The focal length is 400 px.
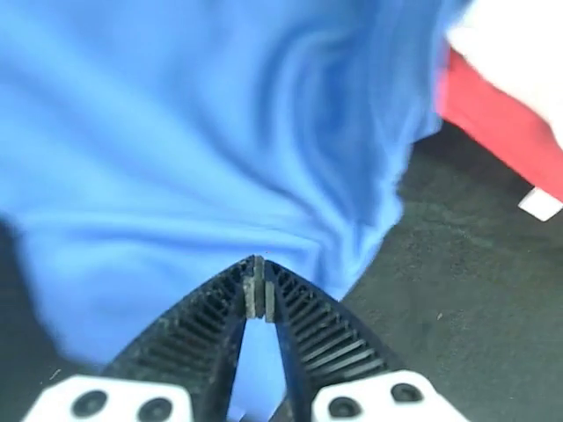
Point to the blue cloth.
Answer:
(176, 133)

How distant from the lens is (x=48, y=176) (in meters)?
0.156

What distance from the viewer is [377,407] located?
7.3 cm

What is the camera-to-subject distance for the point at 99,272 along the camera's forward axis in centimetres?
16.8

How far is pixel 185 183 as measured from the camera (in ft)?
0.524

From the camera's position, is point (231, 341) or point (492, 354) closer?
point (231, 341)

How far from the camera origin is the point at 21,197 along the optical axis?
0.516 ft

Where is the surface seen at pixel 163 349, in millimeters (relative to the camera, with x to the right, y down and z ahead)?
(-25, 32, 89)

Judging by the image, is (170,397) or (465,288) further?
(465,288)

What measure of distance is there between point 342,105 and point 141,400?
12.1 cm

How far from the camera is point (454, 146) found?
0.171m

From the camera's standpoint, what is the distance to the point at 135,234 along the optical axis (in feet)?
0.537

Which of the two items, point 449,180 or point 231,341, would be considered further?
point 449,180

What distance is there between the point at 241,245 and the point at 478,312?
12.2 cm

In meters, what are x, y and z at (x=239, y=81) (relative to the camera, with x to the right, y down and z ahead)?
(-0.014, -0.048, 0.155)

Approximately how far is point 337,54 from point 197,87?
0.181ft

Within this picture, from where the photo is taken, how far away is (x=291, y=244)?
0.164 m
